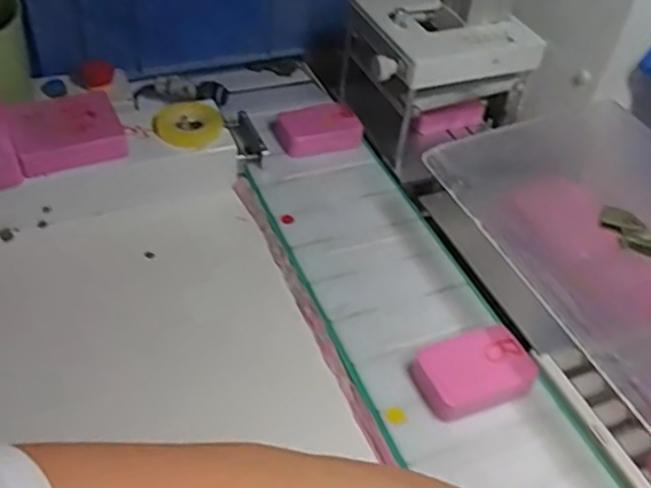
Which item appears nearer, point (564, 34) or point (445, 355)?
point (445, 355)

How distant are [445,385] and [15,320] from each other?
0.357m

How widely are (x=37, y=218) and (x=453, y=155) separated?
0.320 meters

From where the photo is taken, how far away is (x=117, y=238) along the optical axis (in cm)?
55.6

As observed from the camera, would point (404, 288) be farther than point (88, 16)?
No

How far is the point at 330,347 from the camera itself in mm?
469

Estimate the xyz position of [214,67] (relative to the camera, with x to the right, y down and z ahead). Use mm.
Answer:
(-117, -188, 719)

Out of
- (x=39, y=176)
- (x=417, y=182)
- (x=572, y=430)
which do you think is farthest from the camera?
(x=417, y=182)

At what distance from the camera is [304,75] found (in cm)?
74.6

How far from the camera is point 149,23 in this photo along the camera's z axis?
66.5 centimetres

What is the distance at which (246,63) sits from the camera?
2.401 ft

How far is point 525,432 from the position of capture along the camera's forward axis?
422mm

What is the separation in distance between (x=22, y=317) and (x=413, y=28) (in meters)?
0.409

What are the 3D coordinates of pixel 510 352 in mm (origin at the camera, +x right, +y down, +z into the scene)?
(121, 71, 445)

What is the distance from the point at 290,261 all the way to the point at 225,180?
0.092 m

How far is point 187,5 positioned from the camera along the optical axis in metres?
0.649

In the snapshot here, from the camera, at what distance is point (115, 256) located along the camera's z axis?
0.563 metres

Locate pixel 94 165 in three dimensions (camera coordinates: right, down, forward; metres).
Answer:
(-0.175, -0.060, 0.514)

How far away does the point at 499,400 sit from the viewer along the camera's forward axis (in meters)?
0.431

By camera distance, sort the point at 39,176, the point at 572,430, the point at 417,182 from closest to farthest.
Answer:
1. the point at 572,430
2. the point at 39,176
3. the point at 417,182

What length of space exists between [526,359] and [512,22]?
31.0cm

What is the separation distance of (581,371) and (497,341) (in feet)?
0.253

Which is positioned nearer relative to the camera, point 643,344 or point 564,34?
point 643,344
